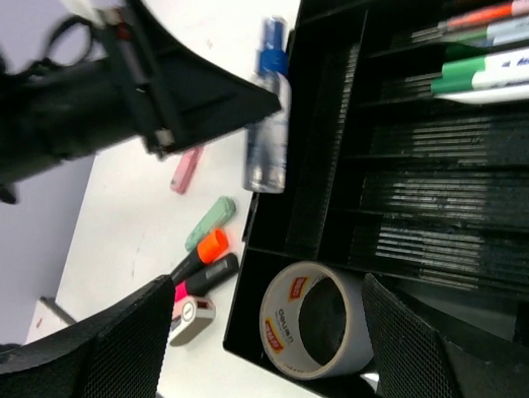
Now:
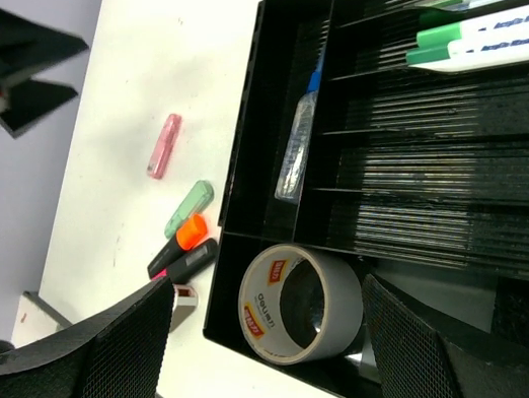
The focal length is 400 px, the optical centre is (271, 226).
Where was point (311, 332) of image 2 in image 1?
[330, 349]
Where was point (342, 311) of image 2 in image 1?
[362, 329]
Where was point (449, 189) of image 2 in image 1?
[471, 215]
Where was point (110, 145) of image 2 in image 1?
[135, 159]
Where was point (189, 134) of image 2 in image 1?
[213, 151]
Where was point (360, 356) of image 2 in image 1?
[376, 376]
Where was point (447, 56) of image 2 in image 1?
[471, 88]
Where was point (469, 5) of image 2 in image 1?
[494, 42]
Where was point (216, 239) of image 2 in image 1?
[237, 254]
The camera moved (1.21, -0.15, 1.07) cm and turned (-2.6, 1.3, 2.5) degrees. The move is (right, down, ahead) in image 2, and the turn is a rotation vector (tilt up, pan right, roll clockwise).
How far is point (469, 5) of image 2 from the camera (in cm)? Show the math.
In image 1: (494, 42)
Lens distortion: small
Corrected for the turn = (494, 42) rotated by (2.6, -1.3, -2.5) degrees = (478, 12)
Shift in x = 478 − 469 = 9 px, too small to triangulate
Depth ≈ 26.0 cm
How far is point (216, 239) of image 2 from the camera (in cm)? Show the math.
In image 1: (237, 254)
Lens distortion: small
Corrected for the turn = (237, 254) rotated by (2.6, -1.3, -2.5) degrees = (229, 238)
Shift in x = 229 − 216 = 13 px
Pixels from centre = 229 − 271 = -42 px
Depth = (focal length × move right − pixels from centre × move ahead) ÷ shift = (400 × 1.21 − (-42) × 1.07) ÷ 13 = (484 − (-44.94)) ÷ 13 = 528.94 ÷ 13 = 40.7 cm
